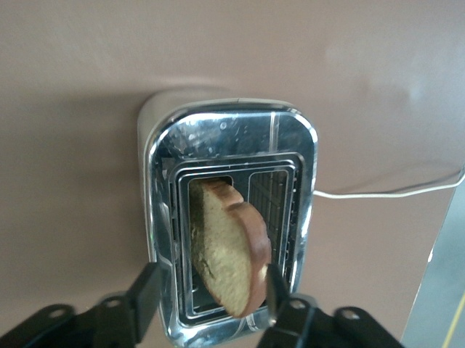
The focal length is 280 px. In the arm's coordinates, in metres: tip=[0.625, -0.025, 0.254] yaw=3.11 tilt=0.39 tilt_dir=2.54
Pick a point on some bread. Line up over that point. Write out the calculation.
Bread: at (229, 242)
Going straight down, the gripper lands at: (188, 218)
Gap right in the image: about 0.023 m
Gap up in the image: about -0.007 m
Image right, in the arm's axes = (cos(yaw), sin(yaw)) = (cos(3.11), sin(3.11)) = (-1.000, 0.032)
Image up, in the arm's axes = (-sin(yaw), cos(yaw)) = (-0.032, -1.000)
Move = gap right * image right + gap up * image up = 0.023 * (-1.000, 0.032) + (-0.007) * (-0.032, -1.000) = (-0.023, 0.008) m
Target = tip + move = (0.625, -0.025) + (-0.023, 0.008) = (0.602, -0.017) m
Distance to move = sqrt((-0.023)^2 + 0.008^2) = 0.024 m
Lined up to begin with (within 0.02 m)? 0.024 >= 0.02, so no
